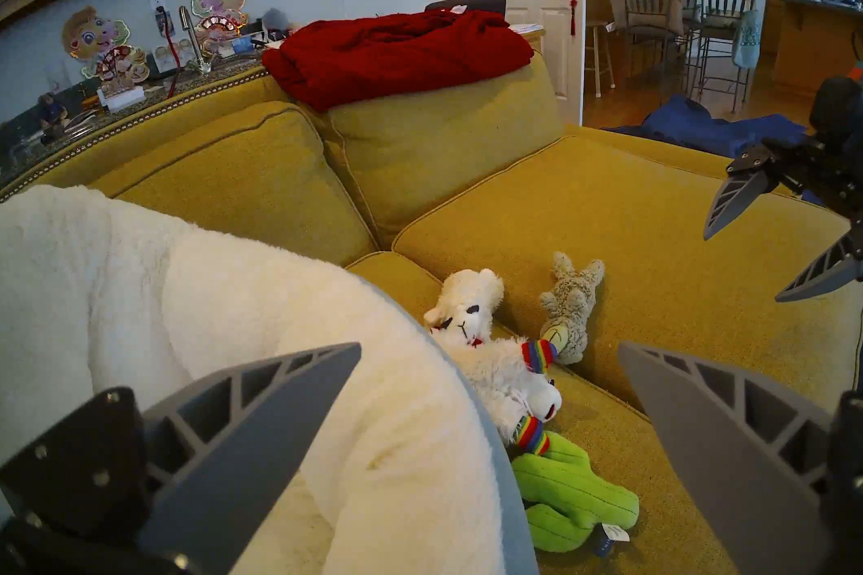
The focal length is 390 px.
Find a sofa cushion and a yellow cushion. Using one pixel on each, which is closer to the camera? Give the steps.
Sofa cushion: at (677, 291), depth ≈ 50.5 cm
Yellow cushion: at (403, 152), depth ≈ 72.8 cm
Compare the depths: 50.5 < 72.8
Answer: sofa cushion
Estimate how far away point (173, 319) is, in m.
0.250
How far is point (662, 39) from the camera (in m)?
2.976
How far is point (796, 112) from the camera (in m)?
2.951
